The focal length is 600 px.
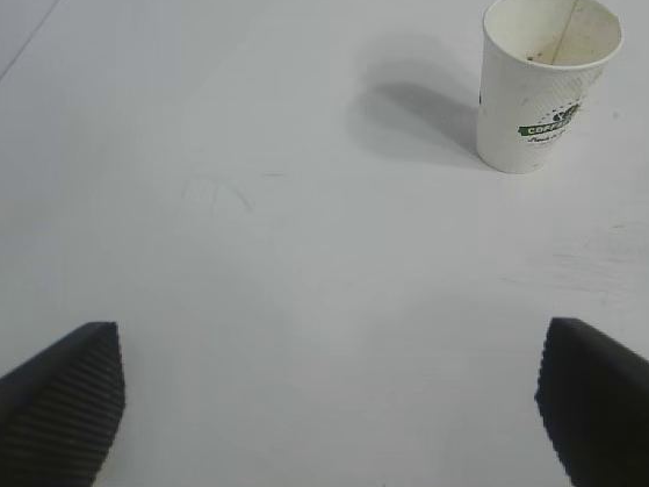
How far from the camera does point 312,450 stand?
35.2 cm

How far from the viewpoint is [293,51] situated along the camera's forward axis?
1.852 feet

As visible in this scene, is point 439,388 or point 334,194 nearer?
point 439,388

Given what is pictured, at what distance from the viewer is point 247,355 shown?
38.7 cm

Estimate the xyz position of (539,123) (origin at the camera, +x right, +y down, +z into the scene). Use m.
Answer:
(0.146, -0.081, 0.402)

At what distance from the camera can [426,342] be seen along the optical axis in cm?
38.6

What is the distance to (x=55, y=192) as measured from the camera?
470 mm

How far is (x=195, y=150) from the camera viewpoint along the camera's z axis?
491mm

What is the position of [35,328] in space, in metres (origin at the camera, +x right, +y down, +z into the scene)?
(-0.190, 0.055, 0.403)

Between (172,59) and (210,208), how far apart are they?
0.190 meters

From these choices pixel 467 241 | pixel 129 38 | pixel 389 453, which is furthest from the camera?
pixel 129 38

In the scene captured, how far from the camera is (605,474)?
10.2cm

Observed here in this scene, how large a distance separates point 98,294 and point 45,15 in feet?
1.185

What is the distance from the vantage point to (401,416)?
14.19 inches

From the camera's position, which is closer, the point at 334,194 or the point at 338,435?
the point at 338,435

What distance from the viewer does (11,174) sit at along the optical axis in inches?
18.98

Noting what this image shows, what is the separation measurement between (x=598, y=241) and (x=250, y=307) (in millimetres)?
249

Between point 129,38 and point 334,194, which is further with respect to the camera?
point 129,38

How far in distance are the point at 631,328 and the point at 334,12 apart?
405mm

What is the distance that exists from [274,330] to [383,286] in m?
0.080

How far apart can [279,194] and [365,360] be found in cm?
15.0

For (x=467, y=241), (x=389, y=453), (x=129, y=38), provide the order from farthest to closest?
(x=129, y=38)
(x=467, y=241)
(x=389, y=453)

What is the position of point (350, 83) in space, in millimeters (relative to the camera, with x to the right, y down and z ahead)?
(23, -145, 536)
